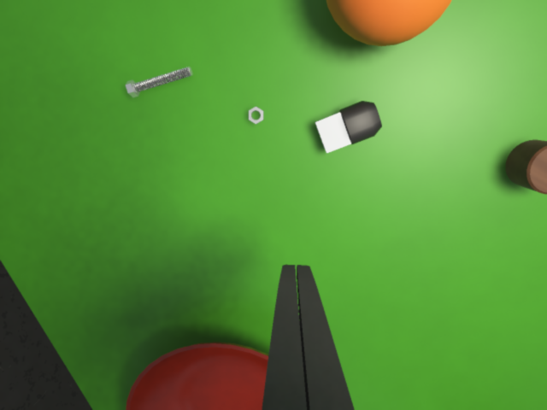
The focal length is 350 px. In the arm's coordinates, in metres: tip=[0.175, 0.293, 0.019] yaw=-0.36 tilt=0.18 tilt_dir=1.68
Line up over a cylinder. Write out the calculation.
Cylinder: at (529, 166)
Going straight down, the gripper lands at: (300, 214)
Offset right in the image: about 0.131 m
Offset up in the image: about 0.044 m
Image right, in the arm's axes = (cos(yaw), sin(yaw)) = (cos(-0.36), sin(-0.36)) = (0.936, -0.352)
Image up, in the arm's axes = (-sin(yaw), cos(yaw)) = (0.352, 0.936)
Move = offset right * image right + offset up * image up = 0.131 * (0.936, -0.352) + 0.044 * (0.352, 0.936) = (0.138, -0.005) m
Target = tip + move = (0.175, 0.293) + (0.138, -0.005) = (0.313, 0.288) m
Distance to move = sqrt(0.138^2 + (-0.005)^2) = 0.138 m
Already lined up (within 0.02 m)? 0.138 >= 0.02, so no
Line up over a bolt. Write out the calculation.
Bolt: at (156, 81)
Going straight down, the gripper lands at: (300, 214)
Offset right in the image: about -0.096 m
Offset up in the image: about 0.086 m
Image right, in the arm's axes = (cos(yaw), sin(yaw)) = (cos(-0.36), sin(-0.36)) = (0.936, -0.352)
Image up, in the arm's axes = (-sin(yaw), cos(yaw)) = (0.352, 0.936)
Move = offset right * image right + offset up * image up = -0.096 * (0.936, -0.352) + 0.086 * (0.352, 0.936) = (-0.060, 0.114) m
Target = tip + move = (0.175, 0.293) + (-0.060, 0.114) = (0.115, 0.407) m
Distance to move = sqrt((-0.060)^2 + 0.114^2) = 0.129 m
Already lined up (within 0.02 m)? 0.129 >= 0.02, so no
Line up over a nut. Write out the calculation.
Nut: at (252, 119)
Going straight down, the gripper lands at: (300, 214)
Offset right in the image: about -0.034 m
Offset up in the image: about 0.064 m
Image right, in the arm's axes = (cos(yaw), sin(yaw)) = (cos(-0.36), sin(-0.36)) = (0.936, -0.352)
Image up, in the arm's axes = (-sin(yaw), cos(yaw)) = (0.352, 0.936)
Move = offset right * image right + offset up * image up = -0.034 * (0.936, -0.352) + 0.064 * (0.352, 0.936) = (-0.009, 0.072) m
Target = tip + move = (0.175, 0.293) + (-0.009, 0.072) = (0.166, 0.365) m
Distance to move = sqrt((-0.009)^2 + 0.072^2) = 0.073 m
Already lined up (within 0.02 m)? 0.073 >= 0.02, so no
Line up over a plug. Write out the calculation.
Plug: at (349, 125)
Going straight down, the gripper lands at: (300, 214)
Offset right in the image: about 0.028 m
Offset up in the image: about 0.062 m
Image right, in the arm's axes = (cos(yaw), sin(yaw)) = (cos(-0.36), sin(-0.36)) = (0.936, -0.352)
Image up, in the arm's axes = (-sin(yaw), cos(yaw)) = (0.352, 0.936)
Move = offset right * image right + offset up * image up = 0.028 * (0.936, -0.352) + 0.062 * (0.352, 0.936) = (0.048, 0.048) m
Target = tip + move = (0.175, 0.293) + (0.048, 0.048) = (0.223, 0.341) m
Distance to move = sqrt(0.048^2 + 0.048^2) = 0.068 m
Already lined up (within 0.02 m)? 0.068 >= 0.02, so no
